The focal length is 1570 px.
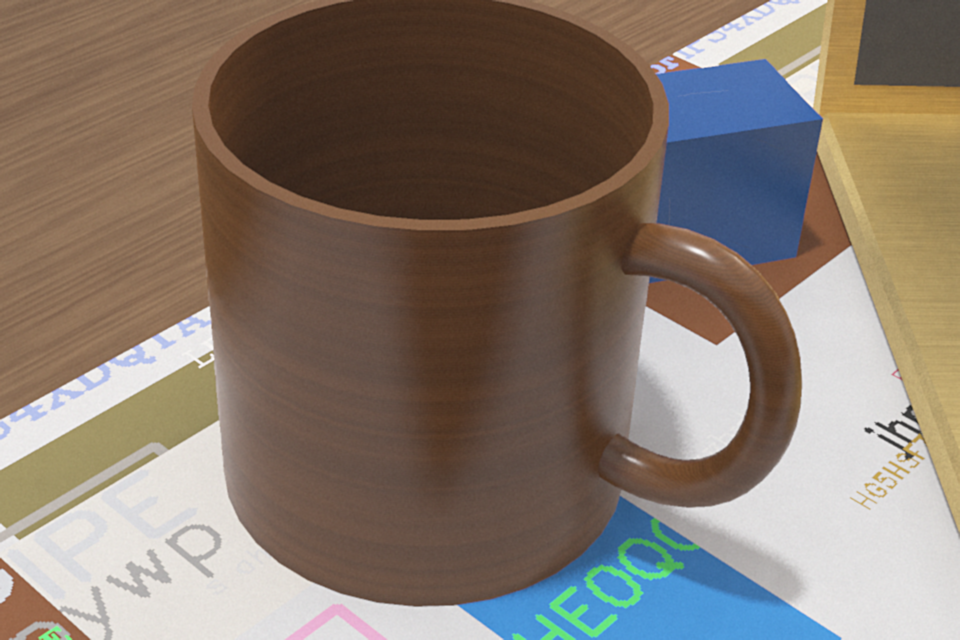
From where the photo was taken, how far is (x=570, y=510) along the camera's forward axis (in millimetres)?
323

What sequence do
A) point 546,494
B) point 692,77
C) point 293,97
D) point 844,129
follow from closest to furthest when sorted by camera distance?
1. point 546,494
2. point 293,97
3. point 692,77
4. point 844,129

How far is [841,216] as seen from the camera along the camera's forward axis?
1.451ft

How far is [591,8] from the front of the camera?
2209 millimetres

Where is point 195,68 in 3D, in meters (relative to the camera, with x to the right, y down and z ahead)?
(-0.368, -0.325, 2.034)

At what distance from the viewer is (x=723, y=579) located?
33.2 centimetres

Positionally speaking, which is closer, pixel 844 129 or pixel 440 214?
pixel 440 214

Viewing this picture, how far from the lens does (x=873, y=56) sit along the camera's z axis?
0.456 m

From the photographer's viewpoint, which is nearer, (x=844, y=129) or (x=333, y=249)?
(x=333, y=249)

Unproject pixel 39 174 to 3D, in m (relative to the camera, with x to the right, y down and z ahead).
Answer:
(-0.511, -0.169, 1.826)

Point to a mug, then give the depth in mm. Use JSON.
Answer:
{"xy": [451, 337], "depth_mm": 280}

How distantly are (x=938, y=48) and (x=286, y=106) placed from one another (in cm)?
21.4

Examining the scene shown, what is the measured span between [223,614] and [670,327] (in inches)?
5.54

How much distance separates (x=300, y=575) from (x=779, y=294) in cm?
15.5

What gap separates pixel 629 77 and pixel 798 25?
0.236 meters

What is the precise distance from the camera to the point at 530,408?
0.971 ft

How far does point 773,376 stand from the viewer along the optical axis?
287 mm

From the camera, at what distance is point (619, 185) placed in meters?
0.278
